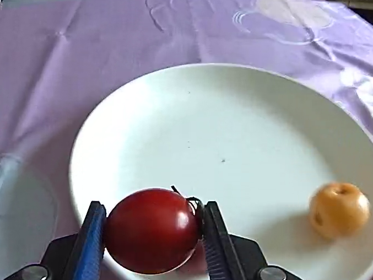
[request] How wide does the hand have to open to take the red tomato at column 153, row 231?
[reply] About 3.2 cm.
[request] Depth reading at the white plate at column 291, row 103?
[reply] About 32.2 cm.
[request] how far away is the red tomato at column 153, row 231 from the white plate at column 291, row 103
[reply] About 26.3 cm.
